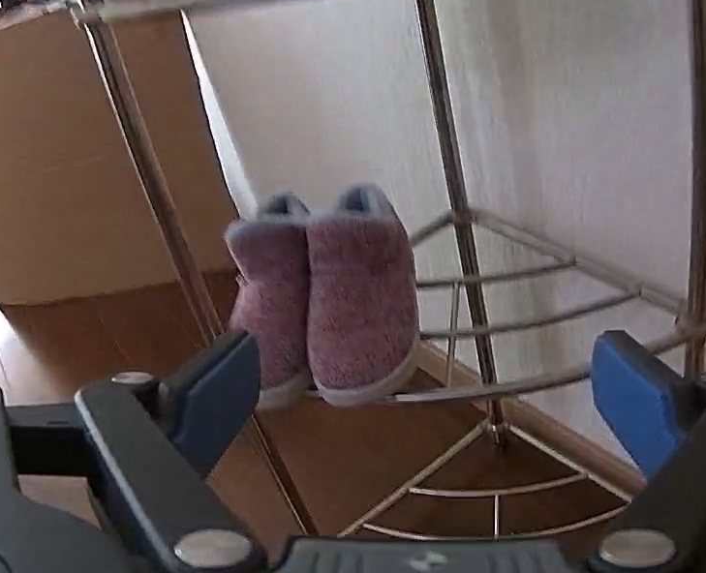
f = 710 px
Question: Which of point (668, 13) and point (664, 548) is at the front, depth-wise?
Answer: Point (664, 548).

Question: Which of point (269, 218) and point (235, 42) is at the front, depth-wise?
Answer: Point (269, 218).

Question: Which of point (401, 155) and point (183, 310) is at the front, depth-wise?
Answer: Point (401, 155).

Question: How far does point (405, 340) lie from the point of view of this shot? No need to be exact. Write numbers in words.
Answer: Sixty-eight centimetres.

